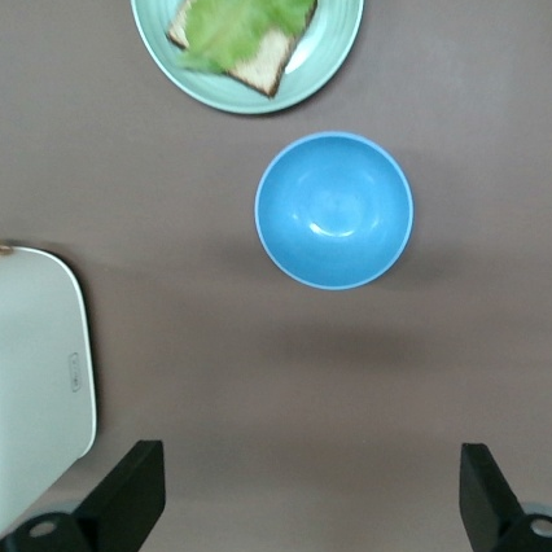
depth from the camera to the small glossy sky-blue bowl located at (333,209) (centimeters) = 47.0
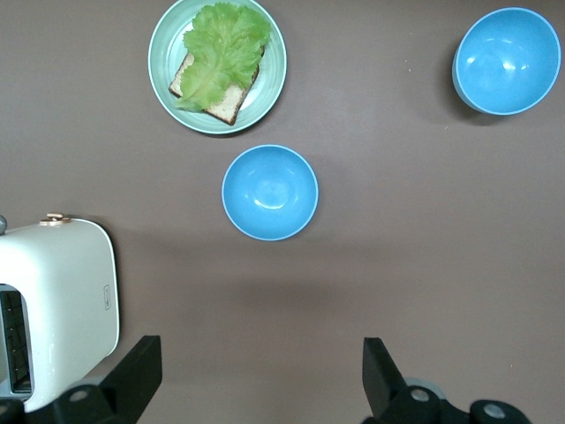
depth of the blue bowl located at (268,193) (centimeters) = 52.0
